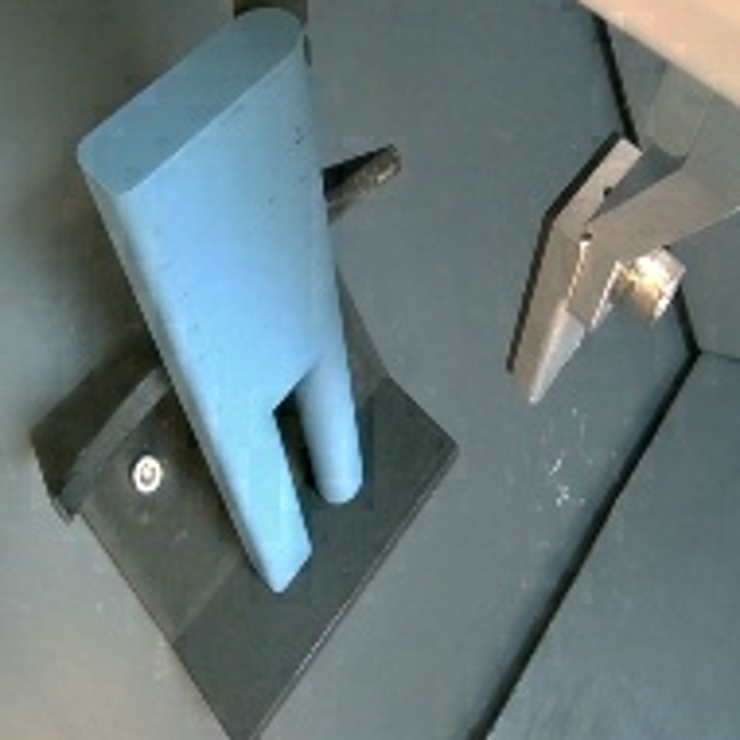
The scene depth at the point at x=418, y=539 is 0.295m.
From the point at x=418, y=539 to the point at x=445, y=294 it is 0.090m.
Seen from the camera, the point at x=531, y=531 lies at a depth of 0.338m.
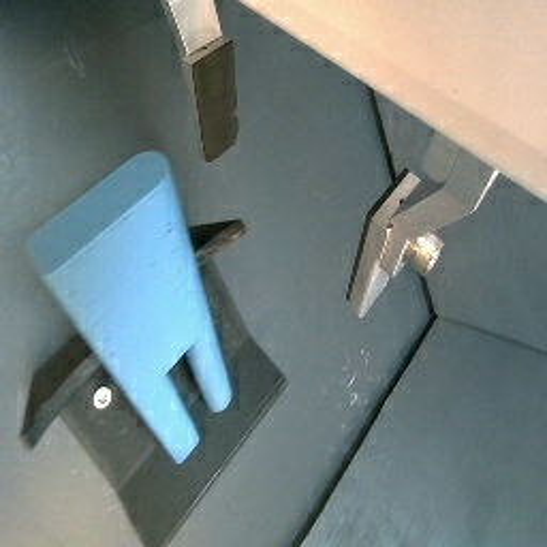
The scene depth at the point at x=494, y=302 is 0.371m.
From the point at x=325, y=195 to the point at x=447, y=280 it is 0.176m.
Seen from the camera, the point at x=24, y=402 lies at a depth of 0.191m.
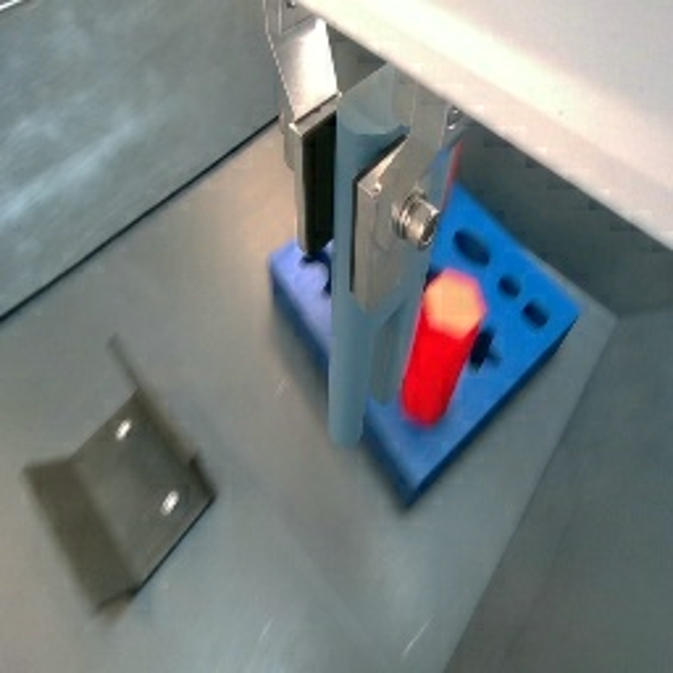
The scene depth at the point at x=80, y=198 is 0.483m.
From the point at x=80, y=198 to the point at x=337, y=534 it is 0.415m.
Seen from the camera, the point at x=611, y=243 lies at a depth of 0.444m.
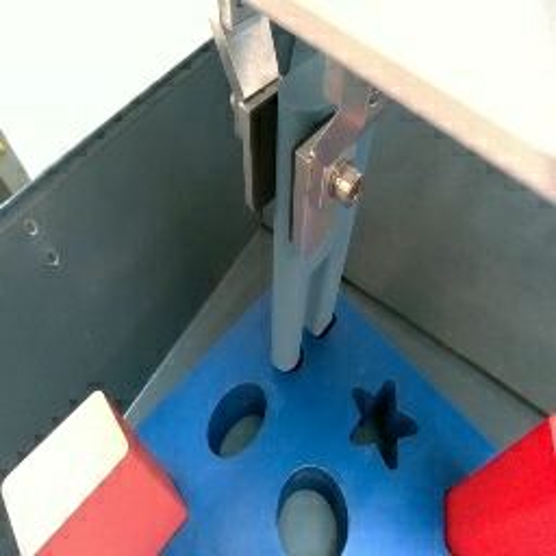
The scene depth at the point at x=418, y=444 is 0.218m.
From the point at x=418, y=444 to the point at x=194, y=203 it is 0.223m.
Seen from the camera, the point at x=100, y=79 lies at a depth of 0.275m.
